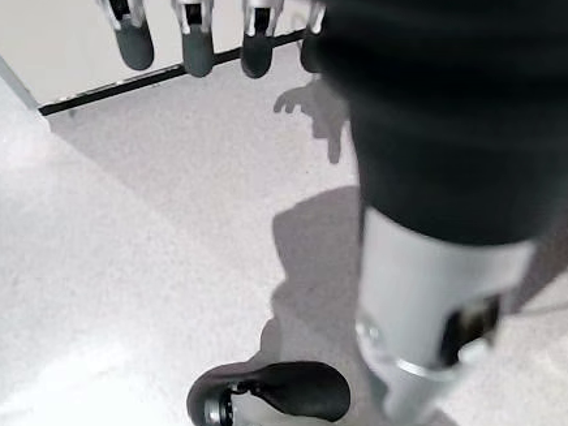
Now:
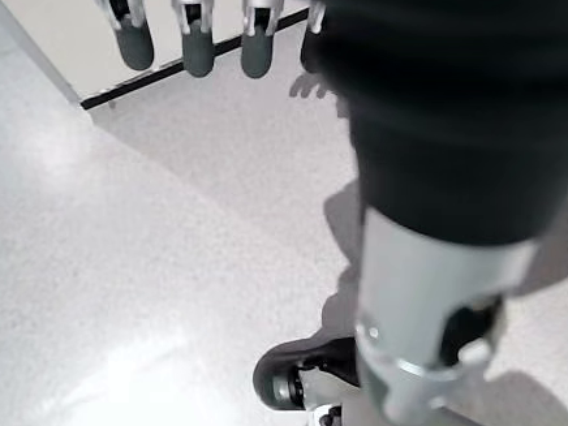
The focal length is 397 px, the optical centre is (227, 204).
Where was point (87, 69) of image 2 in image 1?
[48, 77]
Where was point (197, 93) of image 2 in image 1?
[159, 109]
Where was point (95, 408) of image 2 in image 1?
[22, 424]
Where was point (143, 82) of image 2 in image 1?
[106, 94]
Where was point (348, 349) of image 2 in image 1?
[283, 373]
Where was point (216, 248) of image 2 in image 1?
[164, 265]
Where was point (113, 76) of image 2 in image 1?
[75, 85]
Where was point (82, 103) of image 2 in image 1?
[41, 109]
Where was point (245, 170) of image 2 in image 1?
[199, 189]
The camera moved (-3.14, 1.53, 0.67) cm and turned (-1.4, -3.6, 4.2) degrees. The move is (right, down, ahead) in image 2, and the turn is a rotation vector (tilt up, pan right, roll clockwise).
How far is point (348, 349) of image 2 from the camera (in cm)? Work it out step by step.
Match in image 1: (283, 373)
Lens distortion: small
Without the rotation = (283, 373) rotated by (1.4, 3.6, -4.2) degrees = (320, 358)
Disparity in x = 320 - 348 = -28 px
Pixels from centre = 320 - 227 = 93 px
Depth = (focal length * move right - pixels from centre * move ahead) / disparity = (397 * (-3.14) - 93 * 0.67) / (-28) = (-1246.58 - 62.31) / (-28) = -1308.89 / (-28) = 46.7 cm
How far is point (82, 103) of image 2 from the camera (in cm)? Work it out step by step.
Match in image 1: (41, 109)
Lens distortion: small
Without the rotation = (41, 109) rotated by (1.4, 3.6, -4.2) degrees = (63, 114)
Disparity in x = 63 - 82 = -19 px
Pixels from centre = 63 - 227 = -164 px
Depth = (focal length * move right - pixels from centre * move ahead) / disparity = (397 * (-3.14) - (-164) * 0.67) / (-19) = (-1246.58 - (-109.88)) / (-19) = -1136.7 / (-19) = 59.8 cm
